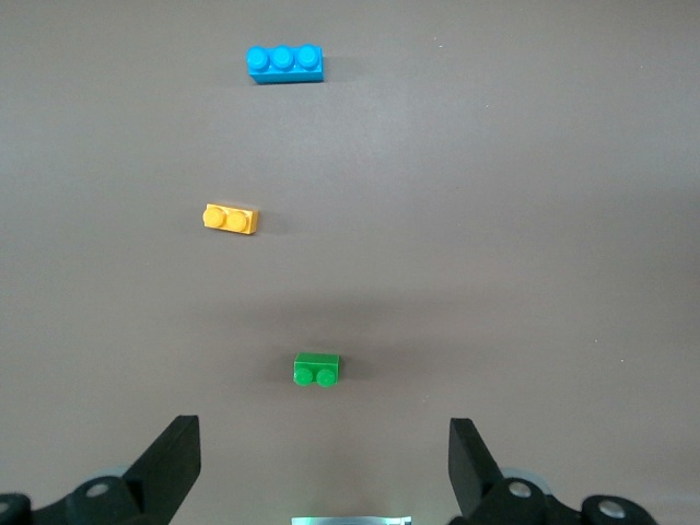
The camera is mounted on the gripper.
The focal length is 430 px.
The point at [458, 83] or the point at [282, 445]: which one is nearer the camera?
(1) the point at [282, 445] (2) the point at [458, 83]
2
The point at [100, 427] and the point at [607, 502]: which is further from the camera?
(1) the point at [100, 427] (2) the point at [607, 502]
1
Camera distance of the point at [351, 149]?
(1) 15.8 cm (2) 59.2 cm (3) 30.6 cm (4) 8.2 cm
2
